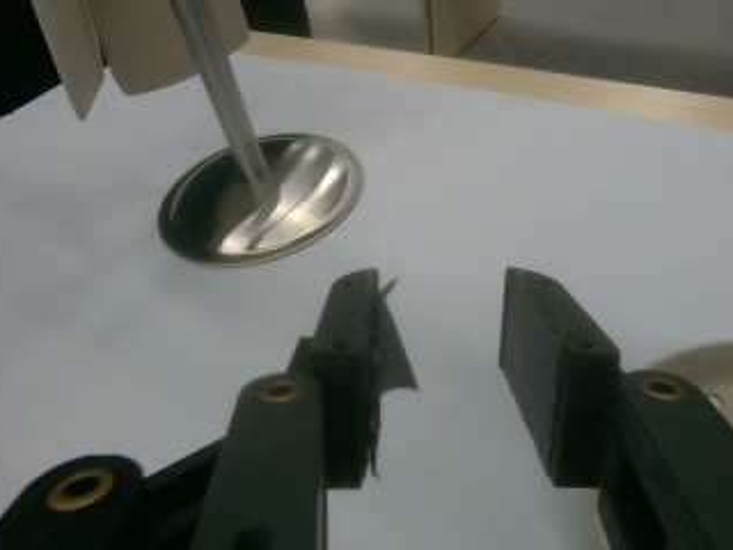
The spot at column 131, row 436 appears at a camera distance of 9.7 inches.
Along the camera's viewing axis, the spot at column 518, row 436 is 8.3 inches out.
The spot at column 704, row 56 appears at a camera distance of 64.3 inches.
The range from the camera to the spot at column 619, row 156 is 12.7 inches.
